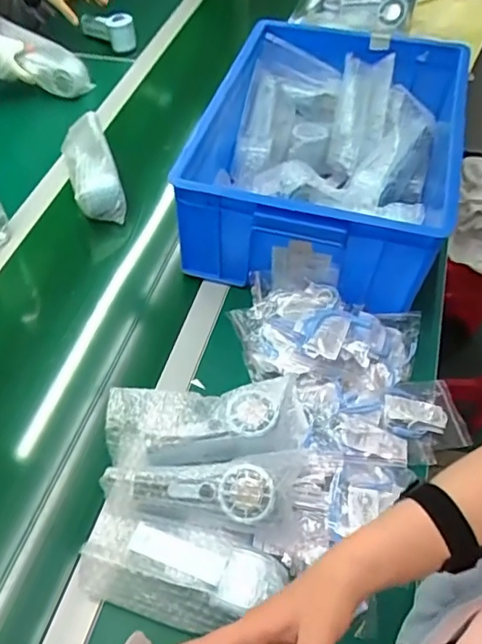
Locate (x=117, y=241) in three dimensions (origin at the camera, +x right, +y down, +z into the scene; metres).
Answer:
(-0.212, -0.137, 0.904)

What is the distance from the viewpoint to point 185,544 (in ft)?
1.661

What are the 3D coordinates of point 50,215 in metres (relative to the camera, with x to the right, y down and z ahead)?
(-0.310, -0.171, 0.852)

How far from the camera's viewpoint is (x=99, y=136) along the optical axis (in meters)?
0.883

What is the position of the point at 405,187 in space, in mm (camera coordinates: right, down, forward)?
(249, -202, 843)

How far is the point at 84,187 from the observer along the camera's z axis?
0.810 meters

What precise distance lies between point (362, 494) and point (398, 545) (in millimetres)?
196

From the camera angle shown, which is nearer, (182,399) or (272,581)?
(272,581)

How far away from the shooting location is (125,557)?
475 millimetres

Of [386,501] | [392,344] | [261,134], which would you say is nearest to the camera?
[386,501]

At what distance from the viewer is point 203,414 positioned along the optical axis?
0.561m

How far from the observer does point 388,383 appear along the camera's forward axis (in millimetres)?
659

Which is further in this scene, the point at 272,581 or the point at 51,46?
the point at 51,46

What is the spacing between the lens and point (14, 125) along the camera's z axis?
111.7cm

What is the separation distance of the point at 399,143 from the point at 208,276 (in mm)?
331

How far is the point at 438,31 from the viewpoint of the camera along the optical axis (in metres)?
1.216

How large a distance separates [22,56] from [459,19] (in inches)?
35.05

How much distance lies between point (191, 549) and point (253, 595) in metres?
0.081

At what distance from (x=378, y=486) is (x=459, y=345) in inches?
49.95

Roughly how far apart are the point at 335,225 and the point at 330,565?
0.404 meters

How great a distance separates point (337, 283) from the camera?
714 millimetres

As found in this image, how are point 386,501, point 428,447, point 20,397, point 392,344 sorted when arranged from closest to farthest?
point 386,501
point 428,447
point 392,344
point 20,397

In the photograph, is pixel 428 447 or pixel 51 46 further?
pixel 51 46
